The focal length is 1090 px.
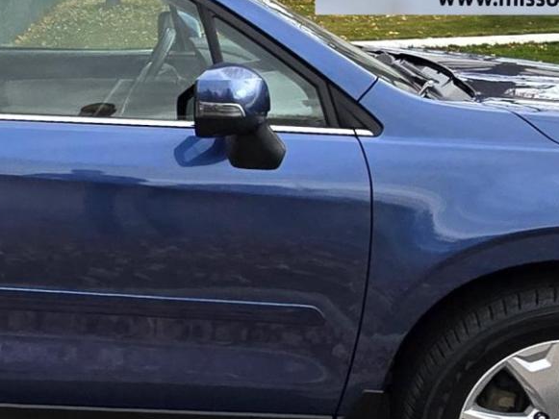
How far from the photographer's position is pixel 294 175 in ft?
9.05

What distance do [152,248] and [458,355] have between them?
0.80 metres

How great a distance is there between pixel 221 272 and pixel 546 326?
80 centimetres

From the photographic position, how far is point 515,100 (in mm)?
3126

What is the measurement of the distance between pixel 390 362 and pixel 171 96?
0.89 m

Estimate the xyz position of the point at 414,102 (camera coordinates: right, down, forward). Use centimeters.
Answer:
(33, -28, 288)

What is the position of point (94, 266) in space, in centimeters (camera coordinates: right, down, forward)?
(-47, 15, 274)

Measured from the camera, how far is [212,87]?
2580 mm

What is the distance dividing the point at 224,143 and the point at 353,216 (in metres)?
0.36

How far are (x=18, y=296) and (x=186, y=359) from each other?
462mm

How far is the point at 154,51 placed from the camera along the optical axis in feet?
10.1

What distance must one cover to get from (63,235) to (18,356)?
0.36m

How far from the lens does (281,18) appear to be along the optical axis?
116 inches

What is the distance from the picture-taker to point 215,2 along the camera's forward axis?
9.48ft

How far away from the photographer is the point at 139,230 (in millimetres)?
2728

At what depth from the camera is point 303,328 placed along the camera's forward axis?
2.83 meters

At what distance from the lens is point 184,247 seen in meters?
2.74

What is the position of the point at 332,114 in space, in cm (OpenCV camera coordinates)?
(13, -24, 284)
